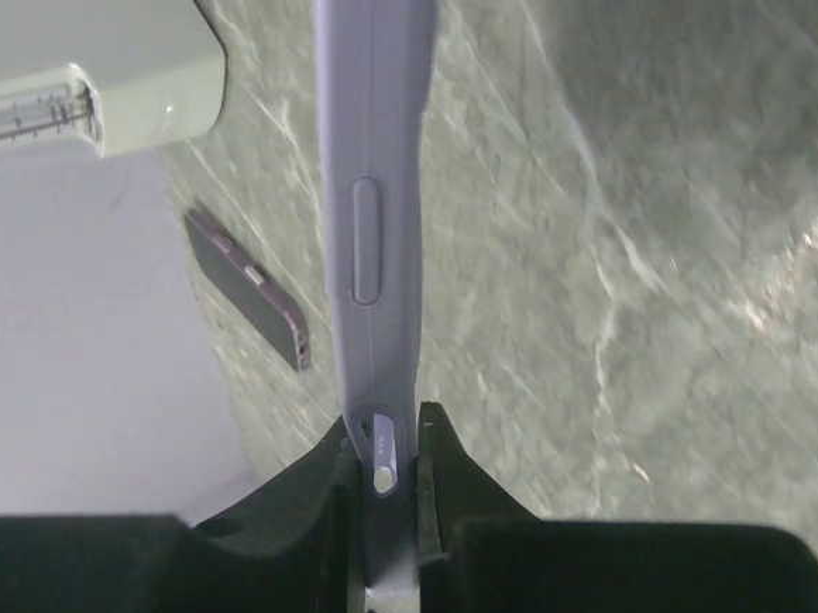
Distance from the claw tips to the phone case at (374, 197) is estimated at 7.9 centimetres.
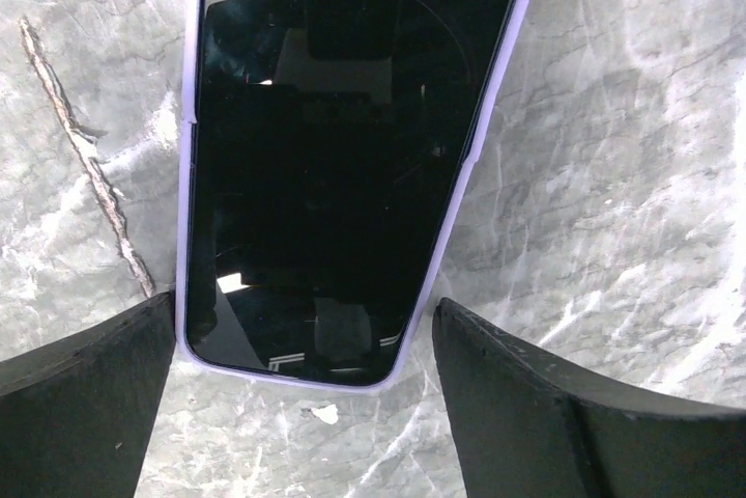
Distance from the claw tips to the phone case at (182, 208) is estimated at 5.0 centimetres.
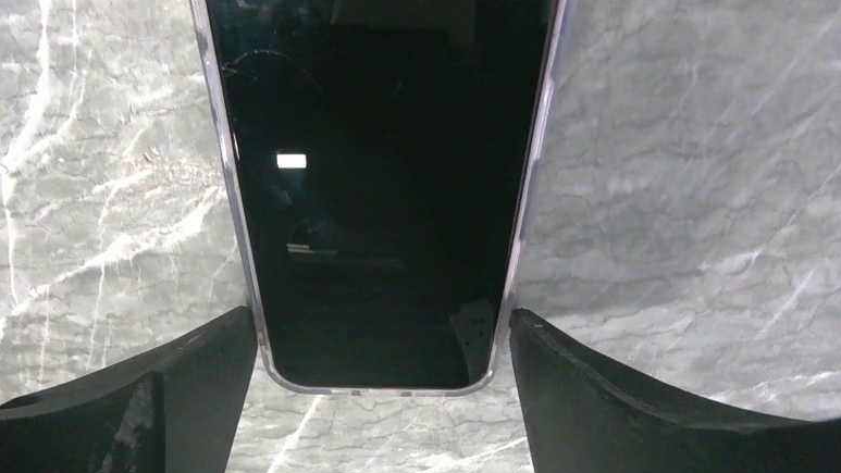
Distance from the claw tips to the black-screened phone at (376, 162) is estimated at 5.2 centimetres.
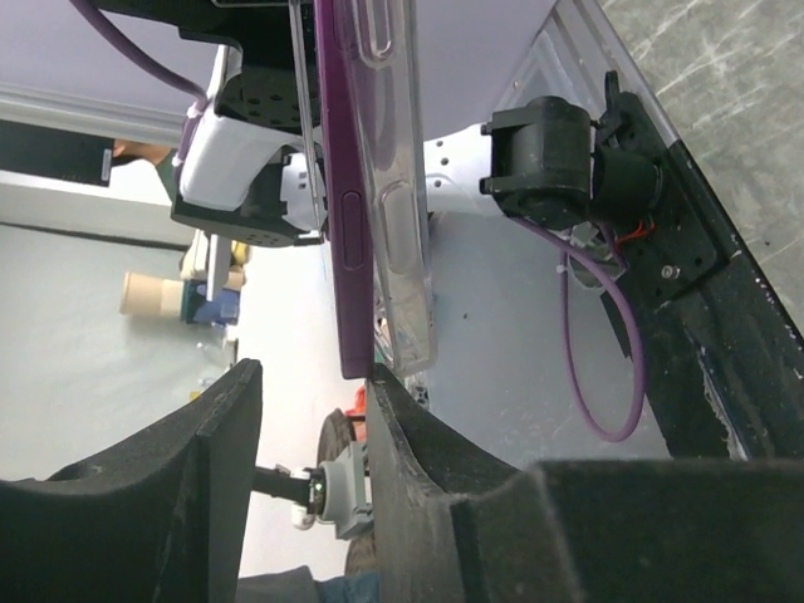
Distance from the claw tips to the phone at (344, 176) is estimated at 6.2 centimetres.
